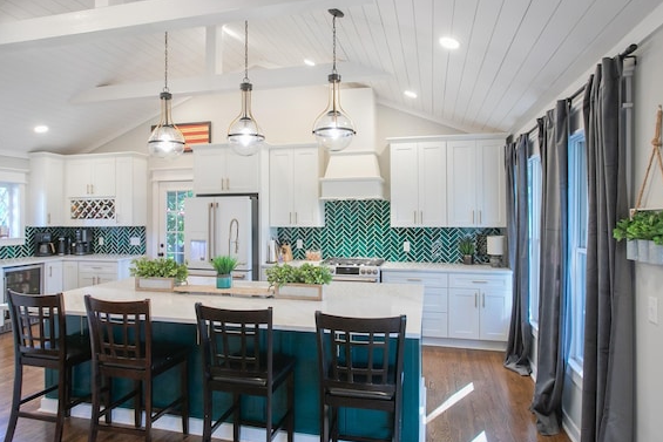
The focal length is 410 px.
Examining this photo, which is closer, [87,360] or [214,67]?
[87,360]

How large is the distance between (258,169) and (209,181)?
75 cm

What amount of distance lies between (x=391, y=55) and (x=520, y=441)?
322cm

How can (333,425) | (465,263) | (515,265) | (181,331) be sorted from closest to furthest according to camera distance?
(333,425), (181,331), (515,265), (465,263)

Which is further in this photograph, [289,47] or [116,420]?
[289,47]

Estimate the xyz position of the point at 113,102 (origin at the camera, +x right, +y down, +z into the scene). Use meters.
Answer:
(-2.88, -1.56, 5.28)

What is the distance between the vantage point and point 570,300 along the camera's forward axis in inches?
116

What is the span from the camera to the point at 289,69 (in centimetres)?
443

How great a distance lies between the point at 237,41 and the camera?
5.13m

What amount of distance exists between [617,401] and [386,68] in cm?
328

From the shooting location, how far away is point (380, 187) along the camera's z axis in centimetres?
524

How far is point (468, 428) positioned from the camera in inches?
119

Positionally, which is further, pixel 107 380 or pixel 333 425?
pixel 107 380

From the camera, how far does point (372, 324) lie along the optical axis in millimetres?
2087

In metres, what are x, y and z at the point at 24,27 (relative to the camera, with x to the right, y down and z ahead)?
(-2.48, -1.56, 3.19)

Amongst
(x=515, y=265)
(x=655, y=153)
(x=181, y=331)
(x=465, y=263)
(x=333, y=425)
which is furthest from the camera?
(x=465, y=263)

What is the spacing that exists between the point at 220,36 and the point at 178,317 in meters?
3.38

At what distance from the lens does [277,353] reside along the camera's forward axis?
2.65m

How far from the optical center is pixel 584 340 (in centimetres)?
229

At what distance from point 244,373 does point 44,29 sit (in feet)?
10.0

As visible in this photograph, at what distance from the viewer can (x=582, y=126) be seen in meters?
2.71

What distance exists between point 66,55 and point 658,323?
5.78 meters

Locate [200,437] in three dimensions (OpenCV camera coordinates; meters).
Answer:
(-0.92, 1.51, 2.87)
